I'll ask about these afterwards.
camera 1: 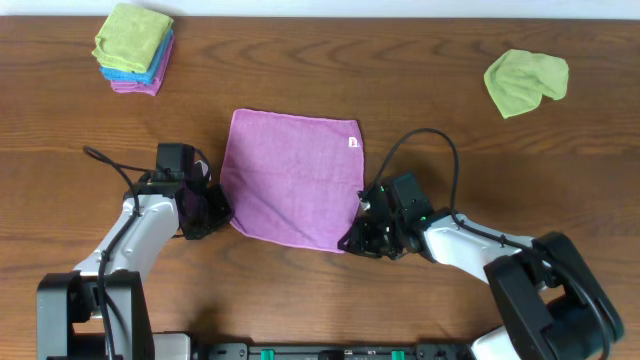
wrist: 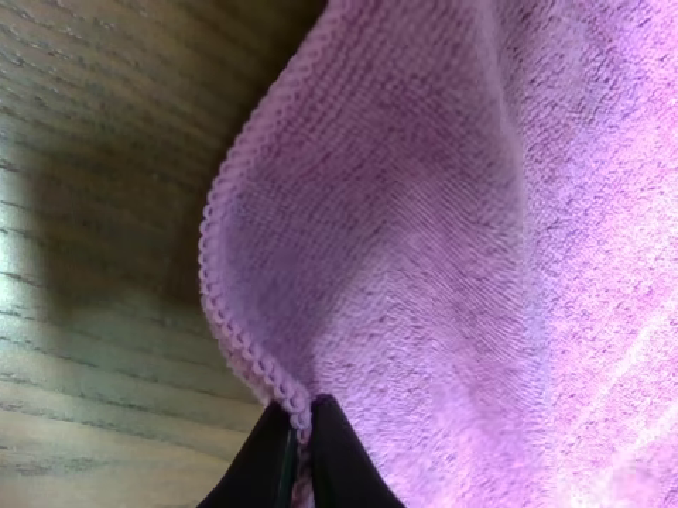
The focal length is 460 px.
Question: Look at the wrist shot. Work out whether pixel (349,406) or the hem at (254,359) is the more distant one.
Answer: pixel (349,406)

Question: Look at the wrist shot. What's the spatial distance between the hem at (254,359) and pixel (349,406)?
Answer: 4.1 centimetres

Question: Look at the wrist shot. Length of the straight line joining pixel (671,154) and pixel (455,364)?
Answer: 8.6 centimetres

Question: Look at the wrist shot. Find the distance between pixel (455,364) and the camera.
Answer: 13.5 centimetres

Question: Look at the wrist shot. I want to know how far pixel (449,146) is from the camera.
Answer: 10.4 centimetres

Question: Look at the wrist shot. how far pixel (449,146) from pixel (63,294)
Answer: 8.7 centimetres

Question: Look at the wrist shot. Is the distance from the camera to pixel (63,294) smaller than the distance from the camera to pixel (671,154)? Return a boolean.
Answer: true

